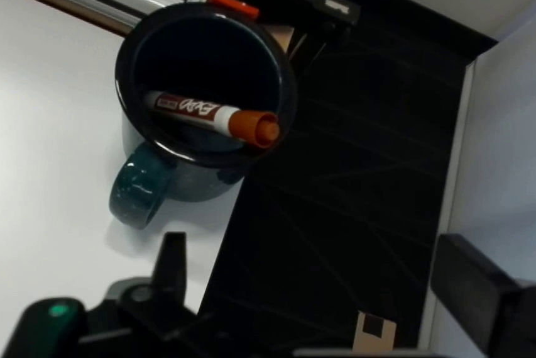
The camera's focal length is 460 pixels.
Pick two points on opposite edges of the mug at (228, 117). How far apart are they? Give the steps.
Actual size ~ 9.5 cm
Endpoints: (123, 113), (292, 121)
Size in pixels = sqrt((292 - 123)**2 + (121 - 113)**2) = 169 px
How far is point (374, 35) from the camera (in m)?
1.382
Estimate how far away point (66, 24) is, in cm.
34.9
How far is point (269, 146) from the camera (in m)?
0.253
